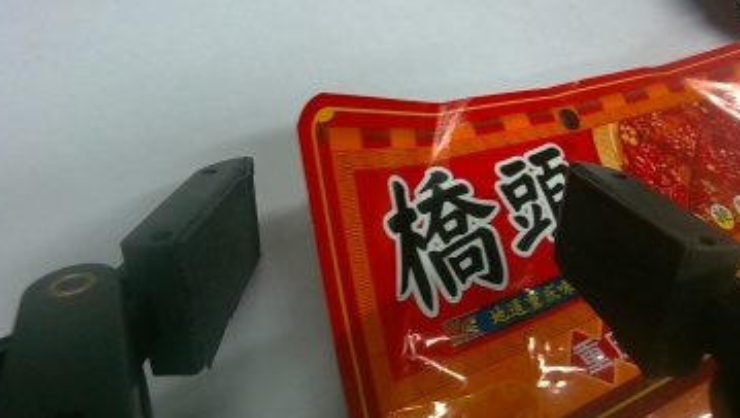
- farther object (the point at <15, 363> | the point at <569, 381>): The point at <569, 381>
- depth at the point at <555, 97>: 5.3 in
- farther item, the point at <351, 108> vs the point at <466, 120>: The point at <466, 120>
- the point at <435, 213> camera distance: 4.2 in
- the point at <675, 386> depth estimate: 3.8 in
